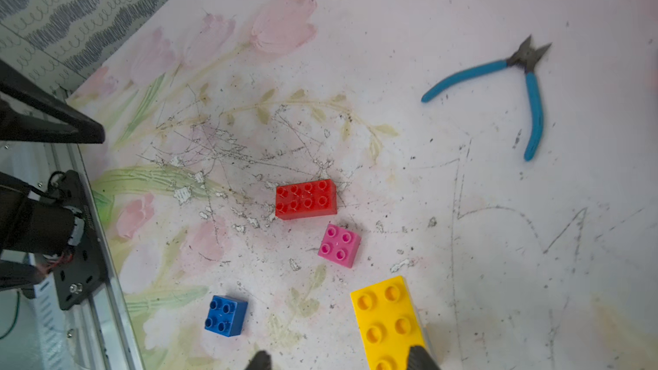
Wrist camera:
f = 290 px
### If the left side of the image is trimmed away right up to the gripper, is the dark blue square brick at <225, 317> removed?
A: yes
B: no
A

### In the camera image, the dark blue square brick at <225, 317> is absent from which side of the oblong yellow studded plastic brick at <384, 312>: right or left?
A: right
B: left
A

### Cutting a taut straight cable from the camera to each object, which object, the oblong yellow studded plastic brick at <384, 312> or the pink brick at <341, 241>, gets the longer cable?
A: the oblong yellow studded plastic brick
B: the pink brick
B

